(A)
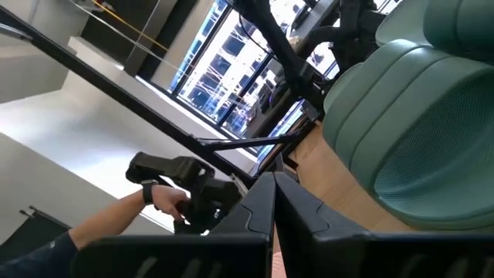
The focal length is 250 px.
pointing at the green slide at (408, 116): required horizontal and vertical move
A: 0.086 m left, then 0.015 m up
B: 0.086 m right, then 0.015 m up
B
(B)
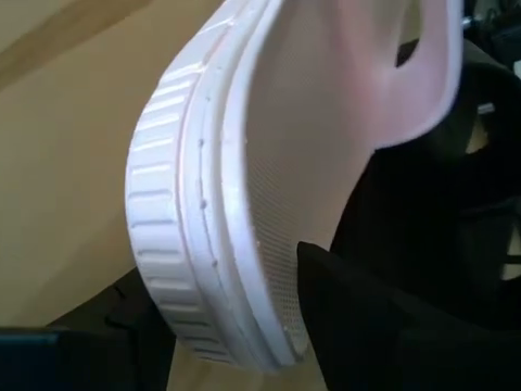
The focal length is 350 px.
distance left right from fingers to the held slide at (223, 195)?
0.008 m left
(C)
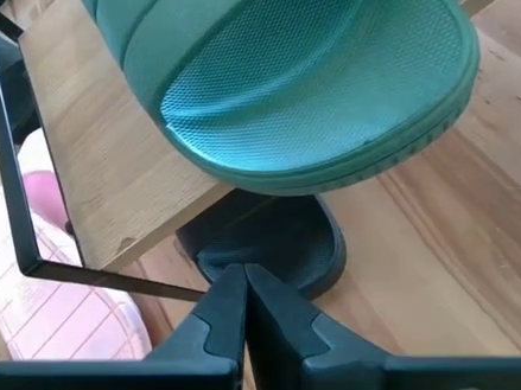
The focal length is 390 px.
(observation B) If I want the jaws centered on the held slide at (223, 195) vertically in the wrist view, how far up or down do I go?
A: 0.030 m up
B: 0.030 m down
A
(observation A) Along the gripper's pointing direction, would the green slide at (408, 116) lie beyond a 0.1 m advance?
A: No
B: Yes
A
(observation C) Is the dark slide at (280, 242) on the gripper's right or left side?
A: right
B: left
A
